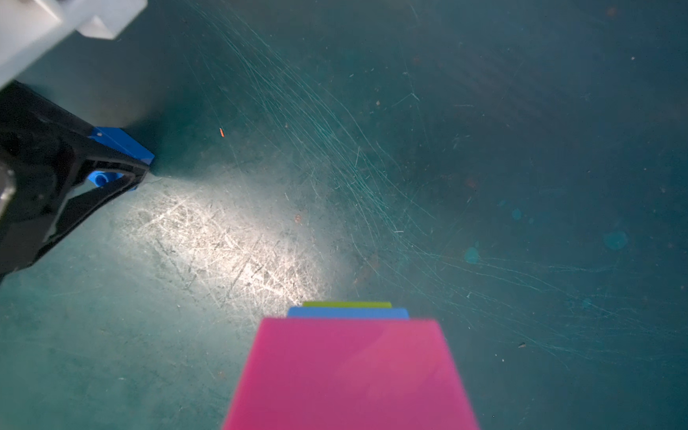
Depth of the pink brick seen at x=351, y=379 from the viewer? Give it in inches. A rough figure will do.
About 2 in from the camera.
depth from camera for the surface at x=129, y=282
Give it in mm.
Roughly 209 mm.
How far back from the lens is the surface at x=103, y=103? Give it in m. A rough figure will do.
It's about 0.18 m away.
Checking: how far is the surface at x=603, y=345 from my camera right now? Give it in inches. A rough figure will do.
Somewhere near 10 in.
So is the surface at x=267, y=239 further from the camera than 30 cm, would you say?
No
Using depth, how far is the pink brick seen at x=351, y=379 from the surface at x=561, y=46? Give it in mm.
250 mm or so.
